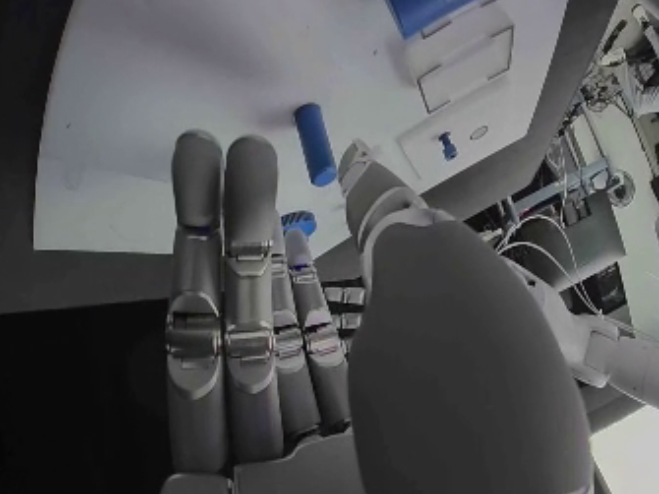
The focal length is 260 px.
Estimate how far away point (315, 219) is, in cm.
30.8
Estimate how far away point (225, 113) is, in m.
0.123
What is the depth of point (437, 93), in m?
0.155
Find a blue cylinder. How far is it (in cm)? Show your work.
Pixel: (307, 119)
Opposite edges: (305, 104), (326, 184)
Apparent span = √((326 - 305)² + (184 - 104)²) = 83 px
Physical span ≈ 4.1 cm
Depth = focal length × physical span / apparent span = 260 × 4.1 / 83 = 12.8 cm
